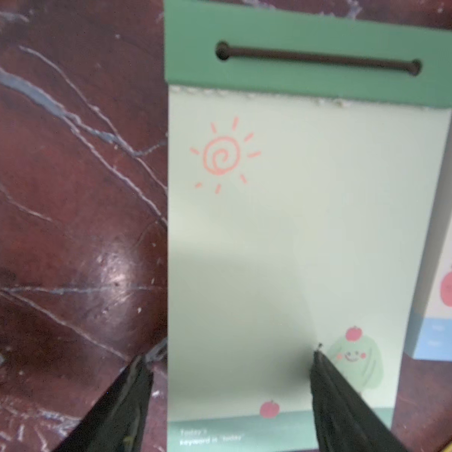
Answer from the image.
Q1. If the two objects were actually the same size, which would look smaller in the image, the apple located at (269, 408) or the dark green header?
A1. the apple

Q2. After trading the spots of the dark green header and the apple, which way would the apple have moved in the picture, right or left?
A2. left

Q3. If I stand where the camera is, which way do I move my hand to go from the dark green header to the apple, right or left?
A3. right

Q4. If a photographer sorted just the apple and the dark green header into near and far layers, would the apple go in the background or the foreground?
A4. the background

